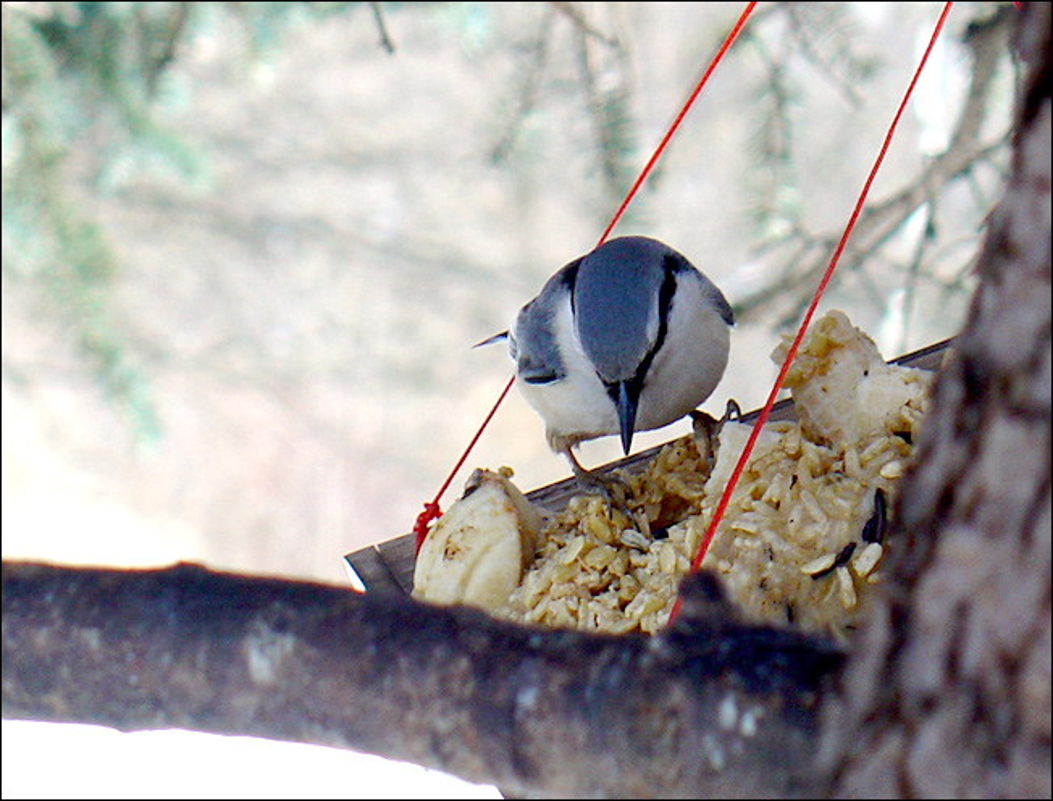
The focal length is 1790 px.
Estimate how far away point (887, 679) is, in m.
0.277
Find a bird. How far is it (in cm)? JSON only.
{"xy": [619, 346], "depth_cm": 46.9}
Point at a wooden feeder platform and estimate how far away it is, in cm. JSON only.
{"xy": [553, 499], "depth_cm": 47.3}
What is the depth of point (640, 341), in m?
0.468
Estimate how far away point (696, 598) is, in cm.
29.3
